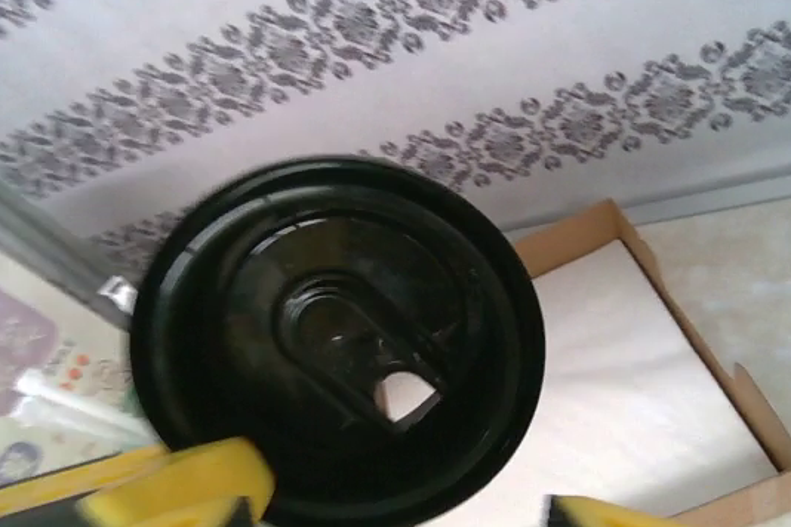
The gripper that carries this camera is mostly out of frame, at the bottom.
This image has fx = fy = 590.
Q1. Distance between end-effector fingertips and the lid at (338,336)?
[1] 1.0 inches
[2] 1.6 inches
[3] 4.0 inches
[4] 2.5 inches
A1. [4] 2.5 inches

